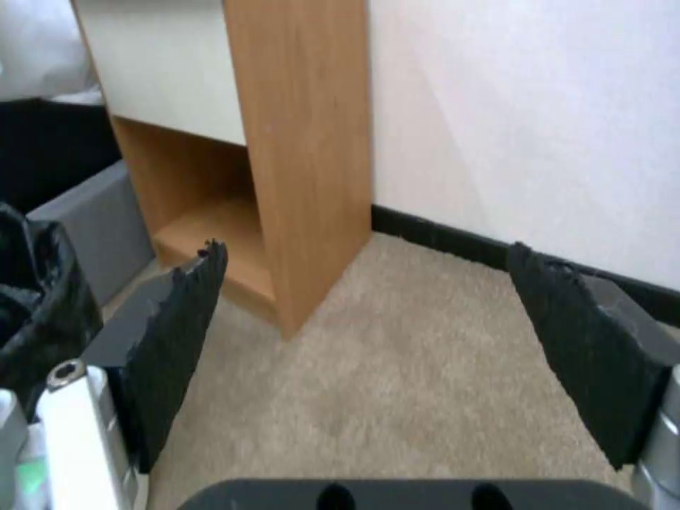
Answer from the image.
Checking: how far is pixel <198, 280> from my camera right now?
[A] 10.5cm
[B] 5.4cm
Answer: [A] 10.5cm
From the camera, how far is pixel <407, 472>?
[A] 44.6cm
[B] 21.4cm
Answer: [A] 44.6cm
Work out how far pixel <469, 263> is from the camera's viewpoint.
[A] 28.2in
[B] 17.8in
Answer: [A] 28.2in
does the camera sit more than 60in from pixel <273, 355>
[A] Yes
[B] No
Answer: [B] No
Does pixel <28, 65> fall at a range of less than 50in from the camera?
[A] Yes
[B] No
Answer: [A] Yes
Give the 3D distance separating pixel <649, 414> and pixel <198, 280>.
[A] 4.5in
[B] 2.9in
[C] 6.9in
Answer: [A] 4.5in
